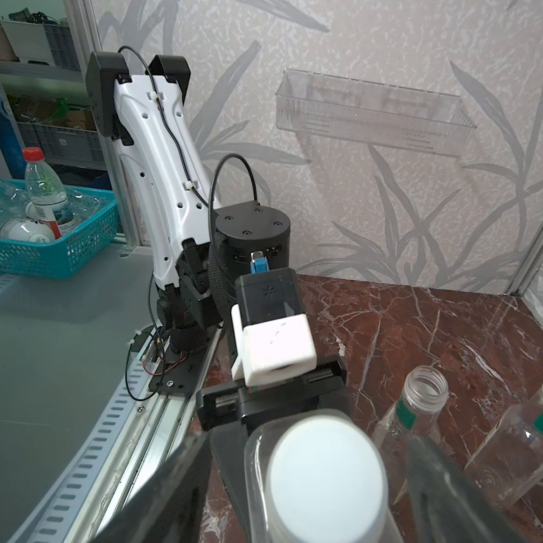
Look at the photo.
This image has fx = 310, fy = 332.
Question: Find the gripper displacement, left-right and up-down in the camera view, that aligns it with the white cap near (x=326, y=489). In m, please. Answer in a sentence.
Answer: The move is 0.005 meters right and 0.002 meters down.

